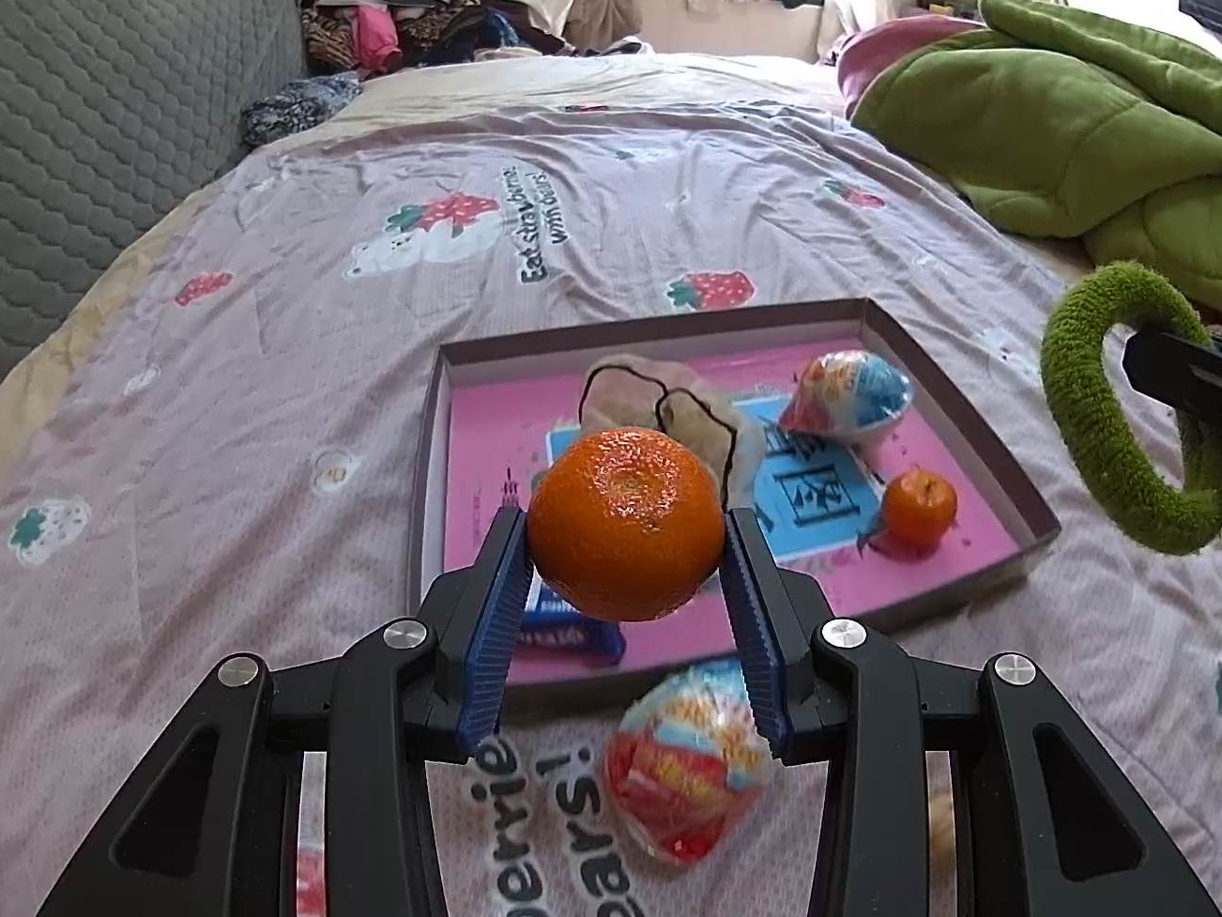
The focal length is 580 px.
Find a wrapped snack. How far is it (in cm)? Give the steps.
Position in the image: (847, 395)
Edges: (836, 442), (862, 350)
Span in the image = √((862 − 836)² + (442 − 350)²) = 96 px
Physical span ≈ 5.0 cm
Distance = focal length × physical span / span in the image = 580 × 5.0 / 96 = 30.2 cm
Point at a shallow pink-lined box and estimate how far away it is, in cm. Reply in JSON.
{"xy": [969, 499], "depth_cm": 27.4}
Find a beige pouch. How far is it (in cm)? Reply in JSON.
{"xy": [669, 406], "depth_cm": 27.8}
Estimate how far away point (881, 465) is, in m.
0.30
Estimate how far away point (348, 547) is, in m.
0.26
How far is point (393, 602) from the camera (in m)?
0.24
